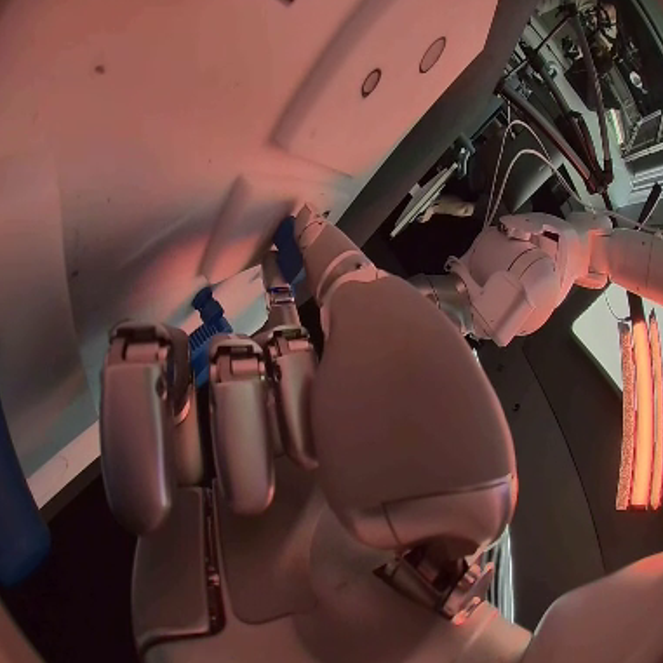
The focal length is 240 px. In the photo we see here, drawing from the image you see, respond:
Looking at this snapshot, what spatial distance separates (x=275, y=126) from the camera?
74mm

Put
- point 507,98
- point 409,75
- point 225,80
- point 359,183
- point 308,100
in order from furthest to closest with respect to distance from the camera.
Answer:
1. point 507,98
2. point 359,183
3. point 409,75
4. point 308,100
5. point 225,80

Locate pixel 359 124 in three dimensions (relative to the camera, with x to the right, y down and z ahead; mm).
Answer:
(15, -88, 105)

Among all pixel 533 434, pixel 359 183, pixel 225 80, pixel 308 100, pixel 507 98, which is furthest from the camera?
pixel 533 434

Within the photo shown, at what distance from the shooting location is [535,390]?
1661 mm

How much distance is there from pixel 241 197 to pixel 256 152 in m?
0.02

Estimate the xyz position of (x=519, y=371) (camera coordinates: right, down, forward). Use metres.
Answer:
(1.942, 0.366, 1.969)

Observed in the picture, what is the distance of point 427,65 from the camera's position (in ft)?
0.30

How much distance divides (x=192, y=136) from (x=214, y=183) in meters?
0.02

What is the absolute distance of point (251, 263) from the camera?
13.4 centimetres

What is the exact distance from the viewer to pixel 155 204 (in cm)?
5.8

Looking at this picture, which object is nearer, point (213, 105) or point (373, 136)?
point (213, 105)

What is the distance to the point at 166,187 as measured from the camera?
0.06m

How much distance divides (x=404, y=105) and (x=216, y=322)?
163 millimetres

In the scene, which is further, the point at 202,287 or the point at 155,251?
the point at 202,287

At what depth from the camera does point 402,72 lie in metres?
0.09

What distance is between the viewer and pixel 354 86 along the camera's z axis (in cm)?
7.6

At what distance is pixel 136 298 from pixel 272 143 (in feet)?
0.25

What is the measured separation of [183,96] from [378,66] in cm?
8.0

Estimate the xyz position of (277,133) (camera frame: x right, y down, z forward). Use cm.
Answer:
(-2.1, -6.2, 7.8)

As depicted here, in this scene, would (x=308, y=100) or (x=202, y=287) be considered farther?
(x=202, y=287)

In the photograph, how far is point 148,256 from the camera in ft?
0.23

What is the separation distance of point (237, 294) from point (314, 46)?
5.90 inches
